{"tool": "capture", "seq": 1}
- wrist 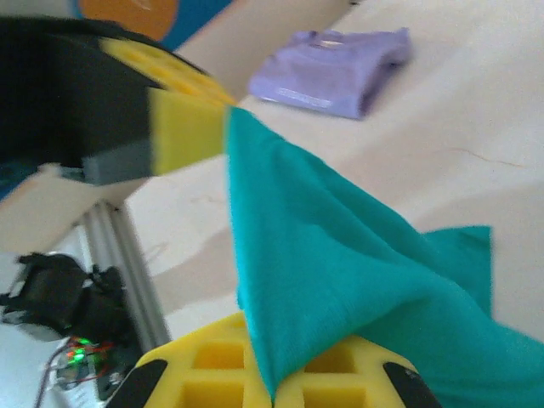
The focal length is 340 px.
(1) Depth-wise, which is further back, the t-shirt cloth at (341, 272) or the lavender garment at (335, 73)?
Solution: lavender garment
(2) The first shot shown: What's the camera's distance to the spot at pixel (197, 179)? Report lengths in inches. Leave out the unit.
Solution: 22.9
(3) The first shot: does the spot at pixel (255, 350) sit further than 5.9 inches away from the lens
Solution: no
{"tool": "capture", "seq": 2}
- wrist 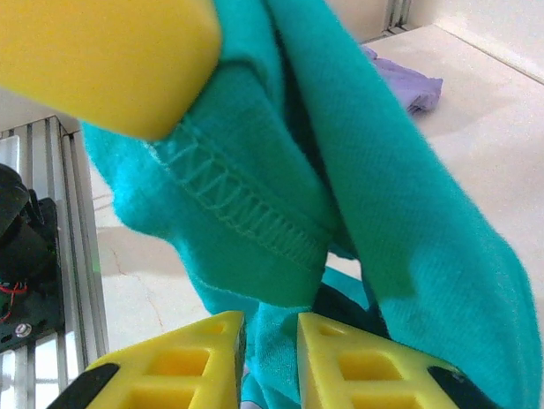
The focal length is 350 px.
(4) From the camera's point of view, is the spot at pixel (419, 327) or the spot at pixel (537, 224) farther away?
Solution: spot at pixel (537, 224)
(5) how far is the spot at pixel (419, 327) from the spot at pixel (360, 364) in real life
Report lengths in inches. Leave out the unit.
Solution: 0.6
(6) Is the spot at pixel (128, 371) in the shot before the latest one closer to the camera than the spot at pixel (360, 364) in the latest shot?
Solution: no
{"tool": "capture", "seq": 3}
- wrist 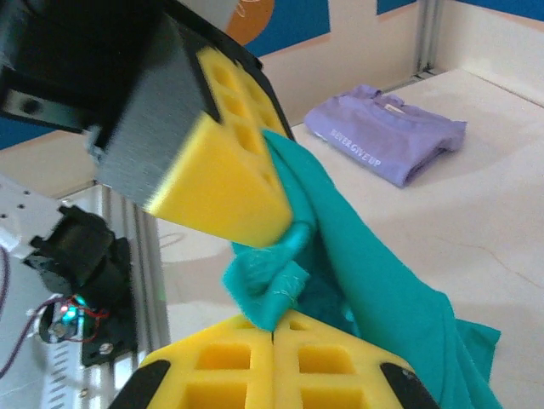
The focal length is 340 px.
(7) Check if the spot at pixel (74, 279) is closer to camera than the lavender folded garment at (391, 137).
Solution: yes
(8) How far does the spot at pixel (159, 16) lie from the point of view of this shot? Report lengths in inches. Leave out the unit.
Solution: 4.2
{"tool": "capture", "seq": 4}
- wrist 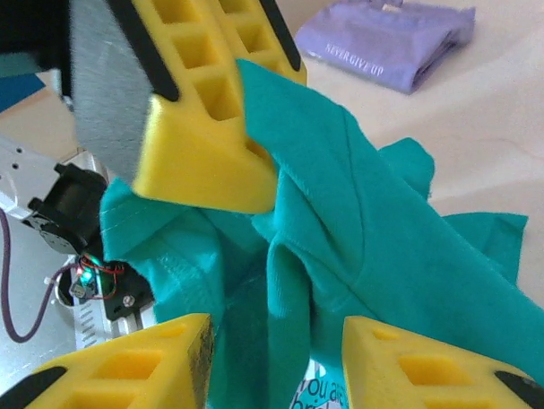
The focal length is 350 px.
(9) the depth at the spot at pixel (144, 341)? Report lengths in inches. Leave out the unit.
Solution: 2.9
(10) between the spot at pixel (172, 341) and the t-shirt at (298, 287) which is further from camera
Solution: t-shirt at (298, 287)
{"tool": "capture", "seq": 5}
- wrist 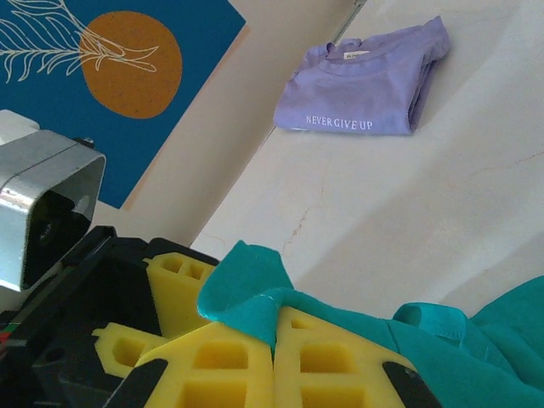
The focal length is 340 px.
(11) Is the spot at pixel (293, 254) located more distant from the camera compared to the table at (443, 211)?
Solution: yes
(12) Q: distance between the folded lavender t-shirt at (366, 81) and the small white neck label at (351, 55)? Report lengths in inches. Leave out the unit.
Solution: 2.7
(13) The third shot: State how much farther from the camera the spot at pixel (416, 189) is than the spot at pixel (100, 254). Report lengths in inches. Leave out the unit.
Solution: 4.2
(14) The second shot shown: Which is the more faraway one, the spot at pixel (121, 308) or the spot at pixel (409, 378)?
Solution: spot at pixel (121, 308)
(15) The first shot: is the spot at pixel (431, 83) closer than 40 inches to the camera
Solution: yes
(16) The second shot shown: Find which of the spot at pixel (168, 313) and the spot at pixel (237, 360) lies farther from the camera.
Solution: spot at pixel (168, 313)
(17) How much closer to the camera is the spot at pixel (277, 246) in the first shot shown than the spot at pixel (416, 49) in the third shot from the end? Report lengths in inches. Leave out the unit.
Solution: 27.4
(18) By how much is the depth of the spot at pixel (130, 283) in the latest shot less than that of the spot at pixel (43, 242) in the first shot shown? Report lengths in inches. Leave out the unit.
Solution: 20.2
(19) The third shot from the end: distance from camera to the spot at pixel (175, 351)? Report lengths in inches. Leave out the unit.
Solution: 2.6
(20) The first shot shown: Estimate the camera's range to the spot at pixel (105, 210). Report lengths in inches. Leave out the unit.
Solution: 26.2
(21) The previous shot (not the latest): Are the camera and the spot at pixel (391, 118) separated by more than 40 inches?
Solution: no
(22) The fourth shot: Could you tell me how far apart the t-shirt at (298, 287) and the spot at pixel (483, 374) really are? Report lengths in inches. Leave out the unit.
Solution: 1.9
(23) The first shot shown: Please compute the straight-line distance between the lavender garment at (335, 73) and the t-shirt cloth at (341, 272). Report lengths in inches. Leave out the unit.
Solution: 19.1
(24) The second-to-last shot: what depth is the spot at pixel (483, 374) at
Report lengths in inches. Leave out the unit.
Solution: 2.5
